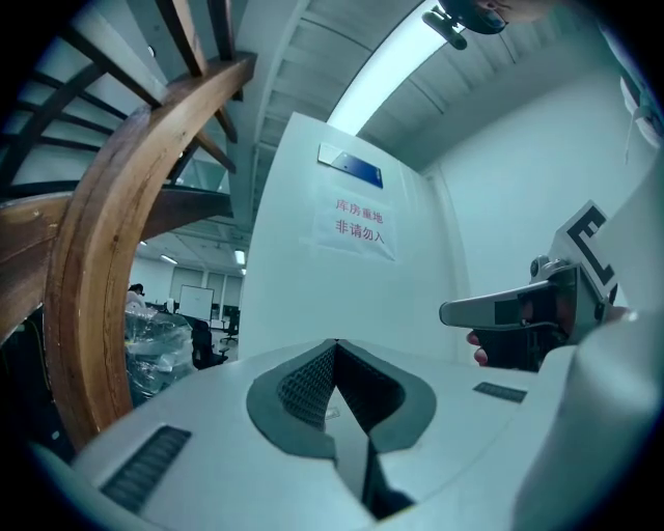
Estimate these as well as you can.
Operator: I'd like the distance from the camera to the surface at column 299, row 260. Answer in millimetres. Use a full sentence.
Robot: The camera is separated from the surface at column 299, row 260 by 358 millimetres.
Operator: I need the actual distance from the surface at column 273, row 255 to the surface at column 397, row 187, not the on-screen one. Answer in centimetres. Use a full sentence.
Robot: The surface at column 273, row 255 and the surface at column 397, row 187 are 56.3 centimetres apart.
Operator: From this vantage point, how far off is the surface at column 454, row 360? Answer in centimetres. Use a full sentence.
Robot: The surface at column 454, row 360 has a depth from the camera of 53.5 centimetres.
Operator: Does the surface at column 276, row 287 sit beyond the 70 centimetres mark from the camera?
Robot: No.
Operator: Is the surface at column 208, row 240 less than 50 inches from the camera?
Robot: No.
